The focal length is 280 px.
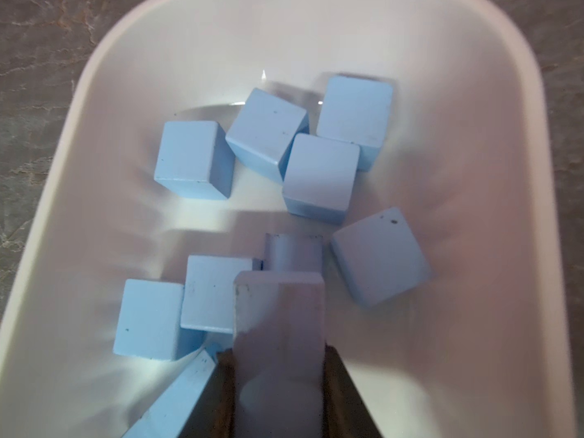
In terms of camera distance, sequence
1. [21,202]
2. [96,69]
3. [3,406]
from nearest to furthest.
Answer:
[3,406] < [96,69] < [21,202]

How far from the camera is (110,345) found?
0.400 ft

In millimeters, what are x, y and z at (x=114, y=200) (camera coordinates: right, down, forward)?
(-79, -8, 117)

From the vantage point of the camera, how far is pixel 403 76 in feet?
0.42

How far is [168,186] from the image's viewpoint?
0.14 meters

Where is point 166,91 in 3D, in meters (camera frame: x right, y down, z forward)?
(-0.064, -0.060, 0.133)

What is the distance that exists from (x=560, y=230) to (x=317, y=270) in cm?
11.8

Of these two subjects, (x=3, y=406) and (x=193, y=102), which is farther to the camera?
(x=193, y=102)

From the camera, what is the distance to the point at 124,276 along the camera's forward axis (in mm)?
126

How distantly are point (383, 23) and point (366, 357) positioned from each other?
0.14 m

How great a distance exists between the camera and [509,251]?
0.09m

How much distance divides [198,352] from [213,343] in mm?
11

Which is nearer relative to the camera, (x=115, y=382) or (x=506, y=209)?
(x=506, y=209)

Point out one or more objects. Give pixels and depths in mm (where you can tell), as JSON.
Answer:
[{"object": "blue block", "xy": [278, 310], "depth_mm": 83}, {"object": "tub", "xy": [438, 139]}]

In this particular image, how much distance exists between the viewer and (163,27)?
0.12 metres

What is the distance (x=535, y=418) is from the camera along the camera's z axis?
0.07 m

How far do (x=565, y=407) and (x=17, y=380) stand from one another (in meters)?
0.16

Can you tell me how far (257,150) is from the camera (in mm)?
127
